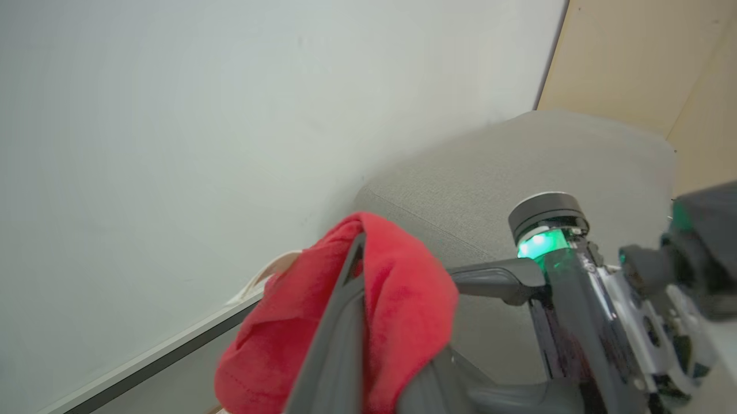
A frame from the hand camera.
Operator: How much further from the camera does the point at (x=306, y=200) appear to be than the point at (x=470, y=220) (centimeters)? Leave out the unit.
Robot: 19.7
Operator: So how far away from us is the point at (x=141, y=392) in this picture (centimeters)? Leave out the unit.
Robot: 56.3
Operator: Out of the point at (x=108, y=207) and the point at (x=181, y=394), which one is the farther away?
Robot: point at (x=181, y=394)
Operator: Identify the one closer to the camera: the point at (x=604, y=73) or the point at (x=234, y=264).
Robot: point at (x=234, y=264)
